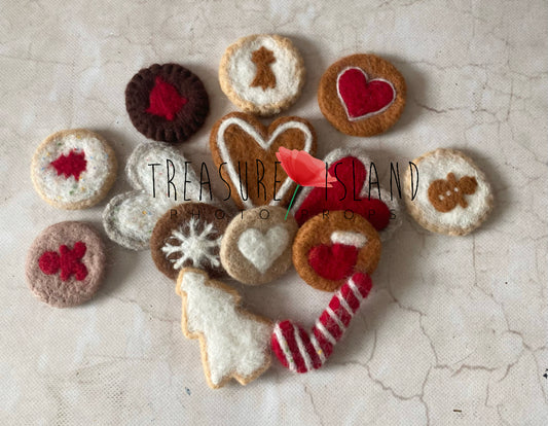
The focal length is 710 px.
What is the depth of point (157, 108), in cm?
39.7
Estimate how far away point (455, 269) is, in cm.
39.1
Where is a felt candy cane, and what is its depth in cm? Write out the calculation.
Position in the image: (323, 330)
Edges: (282, 363), (370, 280)
Span in pixels = sqrt((370 - 282)^2 + (363 - 280)^2) = 121 px
Physical span: about 6.3 cm
Distance from the camera = focal length * physical span / span in pixels = 710 * 6.3 / 121 = 37.0 cm
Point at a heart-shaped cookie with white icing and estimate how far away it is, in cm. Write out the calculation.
Position in the image: (258, 156)
Edges: (227, 184), (298, 117)
Span in pixels = sqrt((298 - 227)^2 + (184 - 117)^2) = 98 px
Physical span: about 5.4 cm
Distance from the camera = focal length * physical span / span in pixels = 710 * 5.4 / 98 = 39.1 cm
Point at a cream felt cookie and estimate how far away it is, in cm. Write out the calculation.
Position in the image: (223, 329)
Edges: (184, 269), (254, 379)
Span in pixels = sqrt((254 - 184)^2 + (379 - 269)^2) = 130 px
Physical span: about 6.8 cm
Distance from the camera = focal length * physical span / span in pixels = 710 * 6.8 / 130 = 37.1 cm
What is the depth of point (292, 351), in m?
0.369
